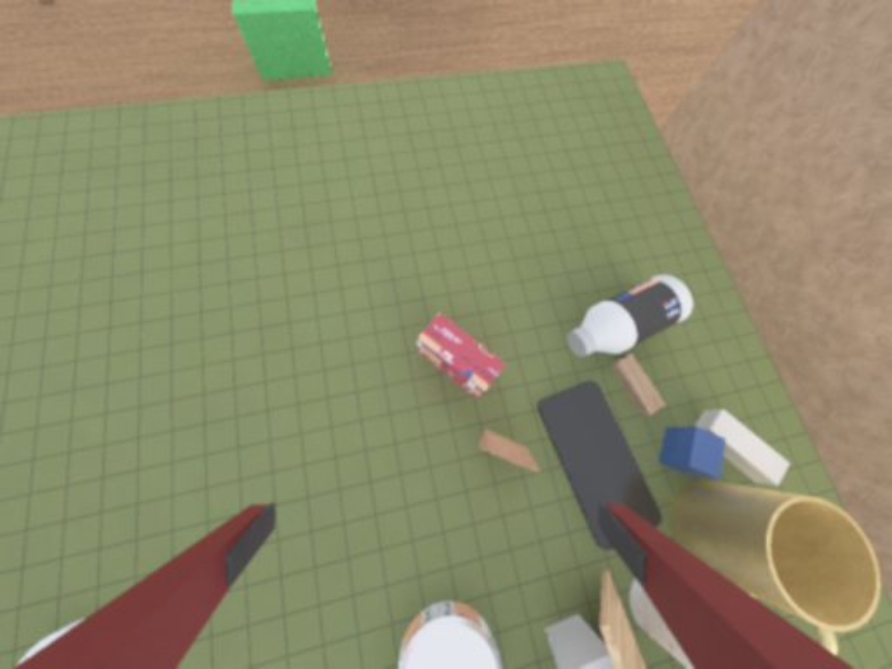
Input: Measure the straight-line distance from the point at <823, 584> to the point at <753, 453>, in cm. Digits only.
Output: 11.0
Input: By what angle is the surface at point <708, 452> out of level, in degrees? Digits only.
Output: 0
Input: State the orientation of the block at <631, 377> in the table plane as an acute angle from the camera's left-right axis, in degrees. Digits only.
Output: 62
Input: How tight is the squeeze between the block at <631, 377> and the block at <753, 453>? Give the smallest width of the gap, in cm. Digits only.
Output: 4.4
